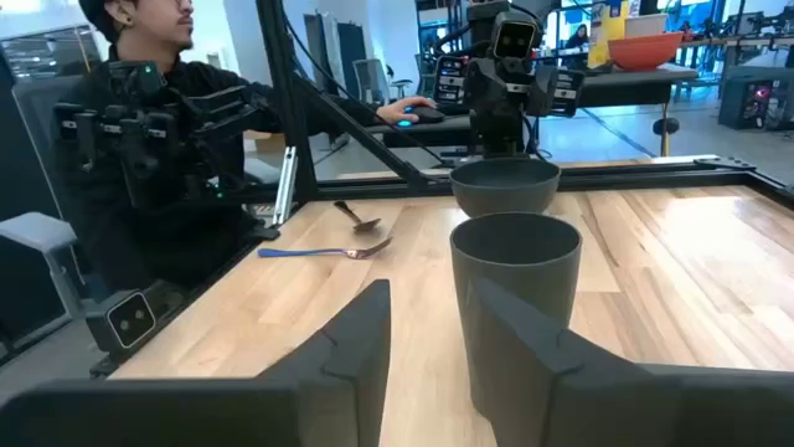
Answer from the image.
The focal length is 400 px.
> Sideways adjustment for the dark round bowl at (514, 191)?
right: 13.6 centimeters
> Is the fork at (365, 253) beyond where the jaws end up after a 57 centimeters advance along their pointing direction? (yes/no)
no
> How far is the fork at (365, 253) laterally from where the fingertips are?
left: 4.9 centimeters
> Depth to the dark round bowl at (514, 191), please.
49.1 centimeters
